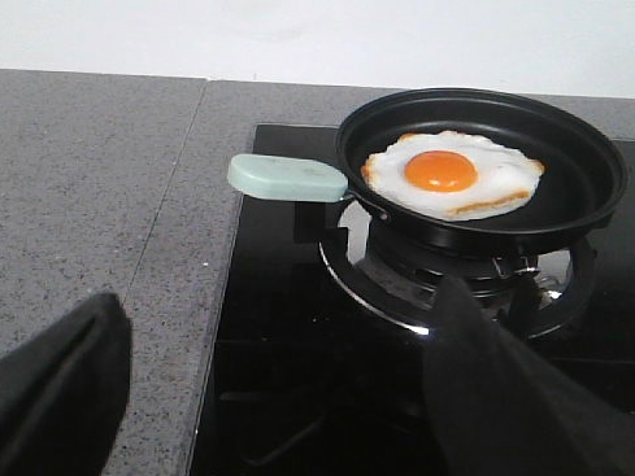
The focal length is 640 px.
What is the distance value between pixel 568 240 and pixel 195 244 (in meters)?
0.237

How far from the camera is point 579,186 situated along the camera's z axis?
39.0 centimetres

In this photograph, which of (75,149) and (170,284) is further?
(75,149)

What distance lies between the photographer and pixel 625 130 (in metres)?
0.607

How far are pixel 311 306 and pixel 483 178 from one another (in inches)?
5.07

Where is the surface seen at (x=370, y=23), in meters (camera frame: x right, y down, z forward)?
(0.052, -0.211, 0.618)

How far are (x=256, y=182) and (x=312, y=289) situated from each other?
0.126m

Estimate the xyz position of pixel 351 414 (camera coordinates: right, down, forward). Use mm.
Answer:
(17, 89, 332)

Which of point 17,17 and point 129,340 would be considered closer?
point 129,340

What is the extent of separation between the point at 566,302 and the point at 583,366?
43mm

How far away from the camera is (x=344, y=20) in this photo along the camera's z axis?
0.616 metres

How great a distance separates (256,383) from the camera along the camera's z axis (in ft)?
1.130

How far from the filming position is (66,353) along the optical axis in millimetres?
91

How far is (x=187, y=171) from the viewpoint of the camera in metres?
0.511

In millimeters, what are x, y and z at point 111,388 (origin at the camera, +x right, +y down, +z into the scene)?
(-34, 24, 104)

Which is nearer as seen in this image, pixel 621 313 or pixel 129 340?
pixel 129 340

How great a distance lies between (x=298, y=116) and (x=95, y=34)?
227mm

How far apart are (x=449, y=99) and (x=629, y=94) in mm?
318

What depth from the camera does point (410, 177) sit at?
38.3cm

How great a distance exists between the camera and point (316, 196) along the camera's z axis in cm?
31.3

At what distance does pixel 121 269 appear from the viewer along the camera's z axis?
0.413 meters

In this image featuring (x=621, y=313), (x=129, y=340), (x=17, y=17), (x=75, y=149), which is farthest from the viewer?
(x=17, y=17)

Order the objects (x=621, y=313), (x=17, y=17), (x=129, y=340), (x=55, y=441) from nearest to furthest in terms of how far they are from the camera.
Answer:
(x=55, y=441) < (x=129, y=340) < (x=621, y=313) < (x=17, y=17)
